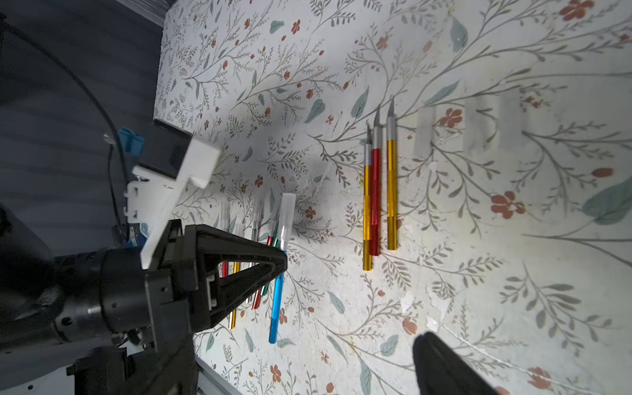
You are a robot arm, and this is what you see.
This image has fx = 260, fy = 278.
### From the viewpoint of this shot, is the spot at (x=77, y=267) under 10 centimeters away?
Nope.

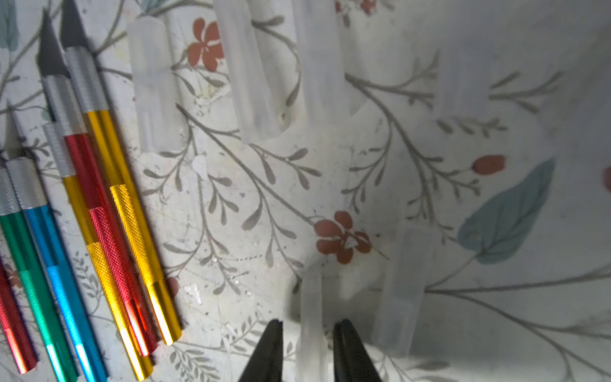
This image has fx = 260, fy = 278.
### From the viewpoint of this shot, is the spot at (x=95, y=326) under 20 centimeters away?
Yep.

